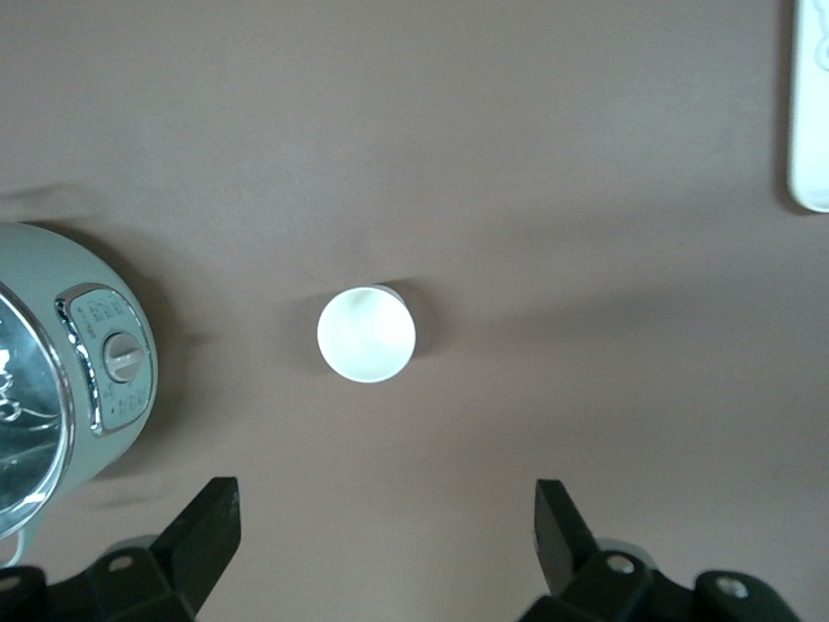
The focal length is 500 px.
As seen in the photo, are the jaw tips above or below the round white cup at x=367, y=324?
below
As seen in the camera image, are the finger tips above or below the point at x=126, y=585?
above
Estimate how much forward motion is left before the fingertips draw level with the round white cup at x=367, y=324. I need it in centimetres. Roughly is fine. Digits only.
32
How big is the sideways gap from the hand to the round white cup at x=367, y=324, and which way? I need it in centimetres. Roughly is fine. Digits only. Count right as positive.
-4
